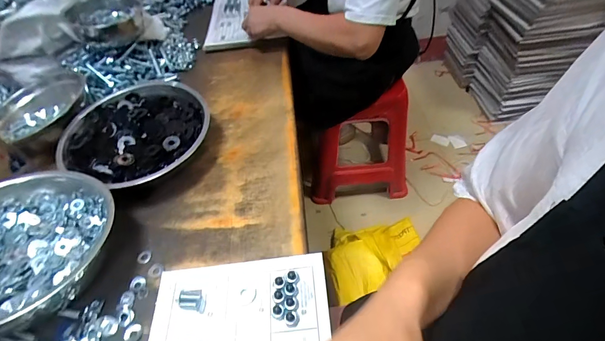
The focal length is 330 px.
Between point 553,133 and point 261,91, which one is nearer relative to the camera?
point 553,133

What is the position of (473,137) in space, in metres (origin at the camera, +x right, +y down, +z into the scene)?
(0.833, -0.161, 1.631)

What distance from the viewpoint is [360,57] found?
2.381 feet

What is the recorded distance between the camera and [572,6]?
4.259 feet

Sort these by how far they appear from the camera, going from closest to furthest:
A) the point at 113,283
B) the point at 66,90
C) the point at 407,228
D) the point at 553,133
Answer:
the point at 553,133, the point at 113,283, the point at 66,90, the point at 407,228

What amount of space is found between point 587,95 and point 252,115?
55.6 centimetres

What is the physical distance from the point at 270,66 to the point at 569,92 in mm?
661

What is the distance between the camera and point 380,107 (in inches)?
43.97

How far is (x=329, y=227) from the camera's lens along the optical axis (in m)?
1.322

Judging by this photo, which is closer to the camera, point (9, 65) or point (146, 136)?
point (146, 136)

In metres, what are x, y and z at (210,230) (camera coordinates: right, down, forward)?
(-0.142, 0.094, 0.519)

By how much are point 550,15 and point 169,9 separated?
1.419 meters

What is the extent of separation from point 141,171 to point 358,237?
0.767 metres

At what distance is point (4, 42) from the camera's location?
2.416 ft

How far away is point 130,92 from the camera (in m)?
0.671

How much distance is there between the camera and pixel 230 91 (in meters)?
0.777

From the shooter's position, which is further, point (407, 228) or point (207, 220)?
point (407, 228)

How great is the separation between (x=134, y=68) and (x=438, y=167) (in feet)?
4.192

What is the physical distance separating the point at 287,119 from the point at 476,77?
5.084ft

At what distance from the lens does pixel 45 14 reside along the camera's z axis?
73.9 centimetres

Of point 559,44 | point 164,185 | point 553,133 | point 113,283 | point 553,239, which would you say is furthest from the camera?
point 559,44

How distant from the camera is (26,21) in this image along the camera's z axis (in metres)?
0.734

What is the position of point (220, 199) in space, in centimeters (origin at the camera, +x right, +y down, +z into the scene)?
(-13.6, 4.9, 55.4)
